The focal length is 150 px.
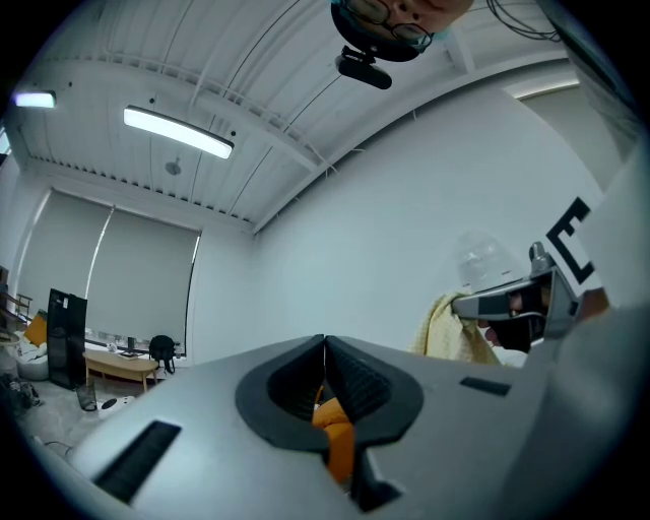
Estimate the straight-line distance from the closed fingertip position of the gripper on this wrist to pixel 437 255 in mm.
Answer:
1051

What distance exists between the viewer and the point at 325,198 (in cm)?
184.6

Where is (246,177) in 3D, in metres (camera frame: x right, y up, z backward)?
(-1.187, 1.247, -2.007)

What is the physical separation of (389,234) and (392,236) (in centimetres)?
3.3

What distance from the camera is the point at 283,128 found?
140.3 cm

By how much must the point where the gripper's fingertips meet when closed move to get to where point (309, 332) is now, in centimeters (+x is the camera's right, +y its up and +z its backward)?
(-17.4, -72.4, -142.2)

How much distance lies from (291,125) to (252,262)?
2563 mm

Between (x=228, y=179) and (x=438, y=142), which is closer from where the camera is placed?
(x=438, y=142)

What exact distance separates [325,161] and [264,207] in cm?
158.4

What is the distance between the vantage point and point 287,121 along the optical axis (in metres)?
1.325

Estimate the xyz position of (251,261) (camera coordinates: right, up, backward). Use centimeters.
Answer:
(-153.8, -4.2, -302.8)

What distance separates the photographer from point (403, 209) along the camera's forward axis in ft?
3.622

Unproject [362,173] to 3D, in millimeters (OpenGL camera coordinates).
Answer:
(400, 933, -1501)

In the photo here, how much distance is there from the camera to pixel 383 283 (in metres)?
1.106

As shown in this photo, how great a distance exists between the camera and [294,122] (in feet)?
4.421

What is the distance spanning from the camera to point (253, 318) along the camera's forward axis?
2.577m

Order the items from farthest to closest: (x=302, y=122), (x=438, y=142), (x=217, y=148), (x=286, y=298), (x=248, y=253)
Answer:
(x=248, y=253), (x=286, y=298), (x=302, y=122), (x=217, y=148), (x=438, y=142)

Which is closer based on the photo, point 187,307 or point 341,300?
point 341,300

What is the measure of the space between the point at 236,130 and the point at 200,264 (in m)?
2.237

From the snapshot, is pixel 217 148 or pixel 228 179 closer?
pixel 217 148

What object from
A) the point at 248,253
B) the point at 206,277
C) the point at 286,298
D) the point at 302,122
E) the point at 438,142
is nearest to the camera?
the point at 438,142

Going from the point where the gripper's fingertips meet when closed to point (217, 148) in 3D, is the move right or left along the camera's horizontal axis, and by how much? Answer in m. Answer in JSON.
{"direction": "left", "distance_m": 1.083}

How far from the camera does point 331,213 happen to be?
66.88 inches

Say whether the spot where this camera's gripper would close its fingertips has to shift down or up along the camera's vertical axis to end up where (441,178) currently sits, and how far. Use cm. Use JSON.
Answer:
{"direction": "up", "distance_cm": 66.7}

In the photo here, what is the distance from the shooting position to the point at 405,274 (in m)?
0.999

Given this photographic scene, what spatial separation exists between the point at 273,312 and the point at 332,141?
2433 mm

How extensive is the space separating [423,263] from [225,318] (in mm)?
3011
